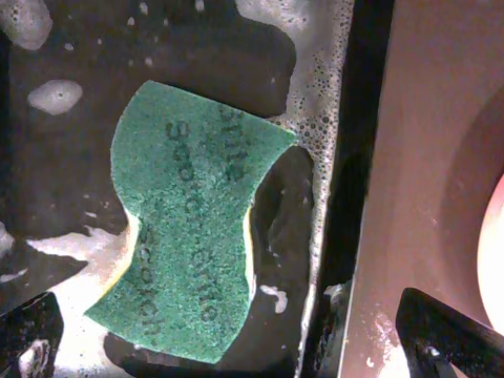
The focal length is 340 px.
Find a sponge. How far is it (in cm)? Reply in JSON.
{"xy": [196, 150], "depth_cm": 14.4}
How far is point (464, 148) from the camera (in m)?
0.183
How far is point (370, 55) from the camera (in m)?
0.170
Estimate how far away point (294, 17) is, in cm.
16.2
